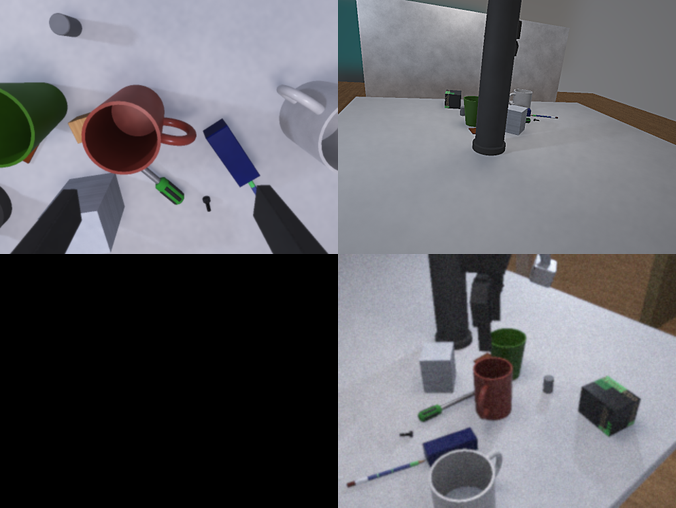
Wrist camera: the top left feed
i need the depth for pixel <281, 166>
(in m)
0.307
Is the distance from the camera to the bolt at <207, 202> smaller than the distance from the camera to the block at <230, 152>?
no
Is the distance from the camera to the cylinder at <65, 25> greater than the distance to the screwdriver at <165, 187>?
no
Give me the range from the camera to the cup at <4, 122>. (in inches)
9.8
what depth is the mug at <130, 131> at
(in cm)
28.8
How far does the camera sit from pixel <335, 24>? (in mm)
246
